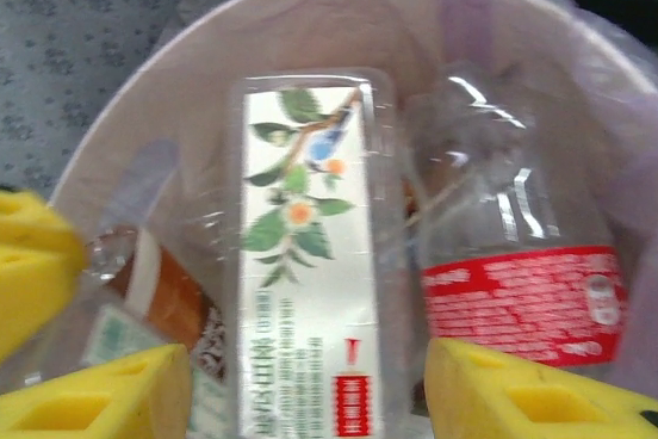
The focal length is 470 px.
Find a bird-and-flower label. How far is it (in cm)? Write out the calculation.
Pixel: (308, 323)
Edge pixels: (241, 283), (375, 278)
Span in pixels = sqrt((375 - 241)**2 + (283 - 278)**2) = 134 px
Physical span ~ 4.2 cm
Depth = focal length * physical span / span in pixels = 470 * 4.2 / 134 = 14.7 cm
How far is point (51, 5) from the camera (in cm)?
66.5
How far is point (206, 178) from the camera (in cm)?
28.4
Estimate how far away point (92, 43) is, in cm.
72.7
